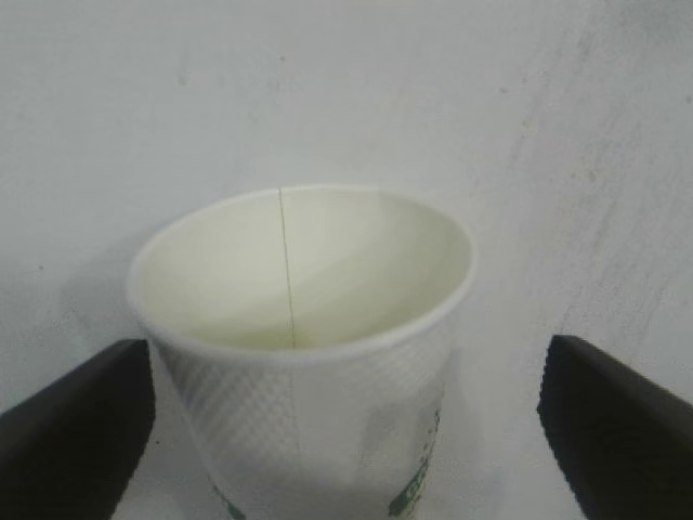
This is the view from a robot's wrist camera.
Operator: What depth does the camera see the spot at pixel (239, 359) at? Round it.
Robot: Around 0.11 metres.
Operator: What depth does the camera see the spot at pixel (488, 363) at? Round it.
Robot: Around 0.21 metres.
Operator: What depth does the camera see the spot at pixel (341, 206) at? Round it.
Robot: Around 0.20 metres.
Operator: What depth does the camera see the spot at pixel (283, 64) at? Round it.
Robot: Around 0.19 metres.
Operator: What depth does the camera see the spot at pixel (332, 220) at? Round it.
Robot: Around 0.20 metres.
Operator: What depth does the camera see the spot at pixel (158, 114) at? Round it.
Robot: Around 0.20 metres.
